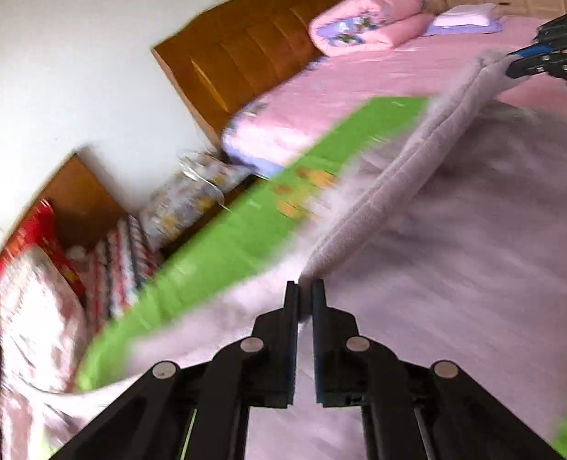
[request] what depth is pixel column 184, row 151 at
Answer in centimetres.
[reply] 144.9 centimetres
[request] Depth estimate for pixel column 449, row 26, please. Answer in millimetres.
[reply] 1040 millimetres
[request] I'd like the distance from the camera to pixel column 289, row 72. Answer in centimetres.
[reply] 143.6 centimetres
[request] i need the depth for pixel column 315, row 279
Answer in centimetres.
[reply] 12.1 centimetres
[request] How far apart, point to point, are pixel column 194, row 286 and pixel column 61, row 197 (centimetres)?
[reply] 124.8 centimetres
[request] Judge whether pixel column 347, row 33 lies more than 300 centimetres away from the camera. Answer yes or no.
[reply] no
